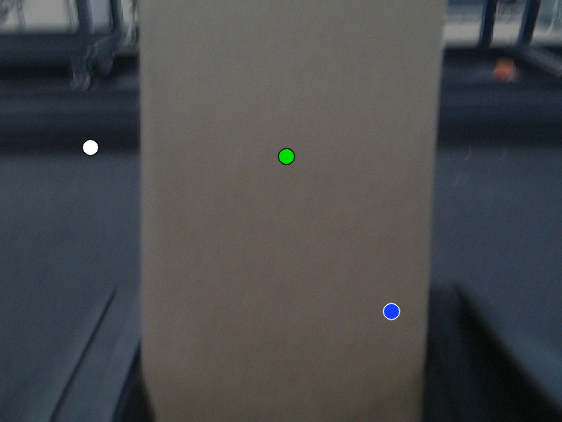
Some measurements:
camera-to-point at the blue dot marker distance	8.8 centimetres
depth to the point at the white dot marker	94.8 centimetres
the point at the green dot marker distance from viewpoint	8.3 centimetres
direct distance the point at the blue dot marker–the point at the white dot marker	94.6 centimetres
